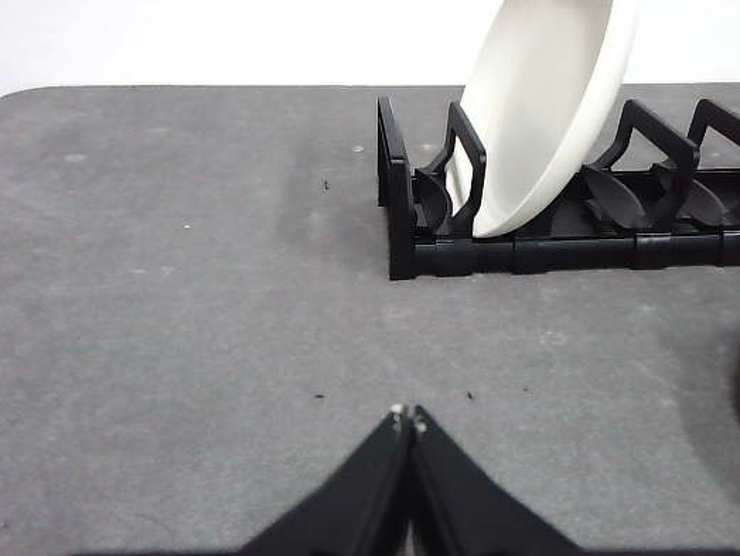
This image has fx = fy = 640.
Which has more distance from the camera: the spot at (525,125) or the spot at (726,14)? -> the spot at (726,14)
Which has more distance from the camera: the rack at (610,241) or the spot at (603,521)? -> the rack at (610,241)
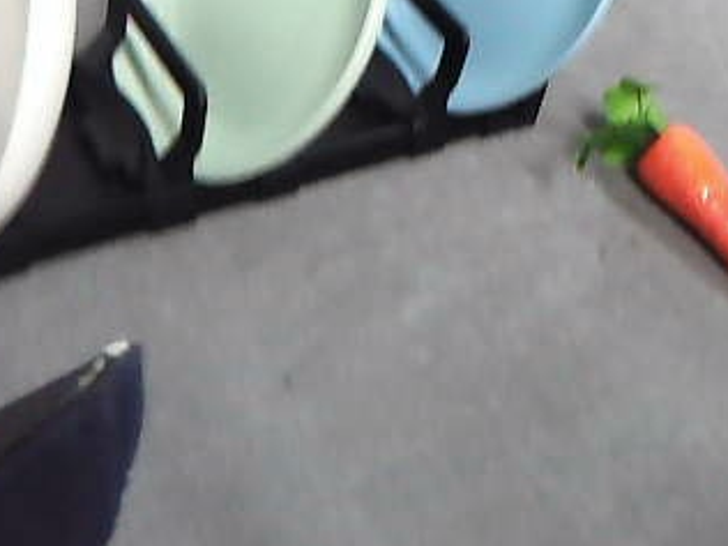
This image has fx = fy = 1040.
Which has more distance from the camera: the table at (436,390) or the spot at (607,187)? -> the spot at (607,187)
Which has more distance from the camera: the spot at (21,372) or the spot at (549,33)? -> the spot at (549,33)
